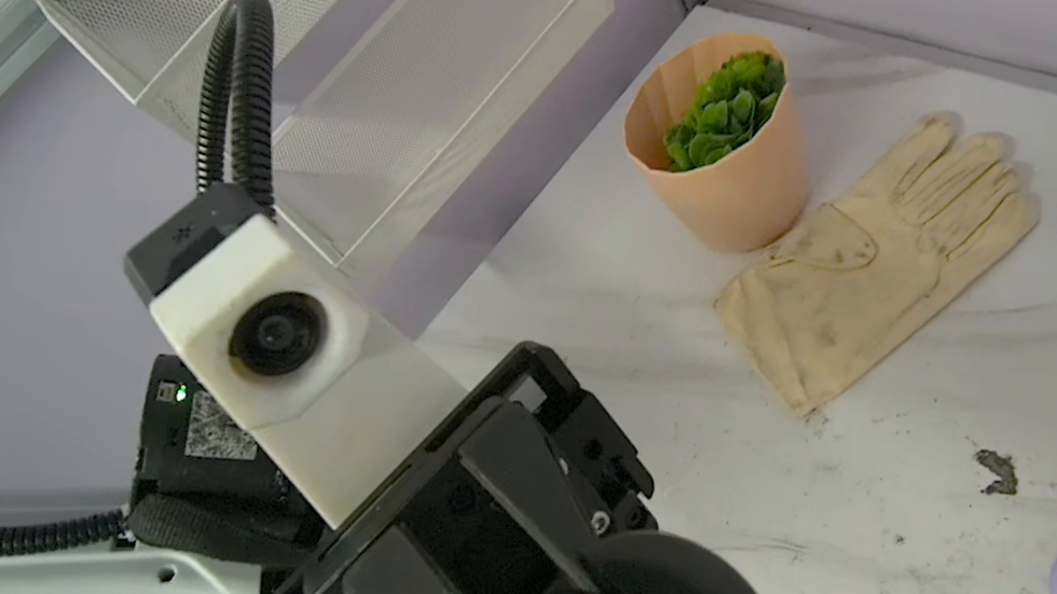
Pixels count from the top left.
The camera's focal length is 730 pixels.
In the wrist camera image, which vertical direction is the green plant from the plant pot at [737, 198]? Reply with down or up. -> up
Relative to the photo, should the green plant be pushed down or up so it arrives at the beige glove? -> down
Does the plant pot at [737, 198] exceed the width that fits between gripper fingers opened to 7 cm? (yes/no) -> yes
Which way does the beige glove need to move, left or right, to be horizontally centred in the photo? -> left
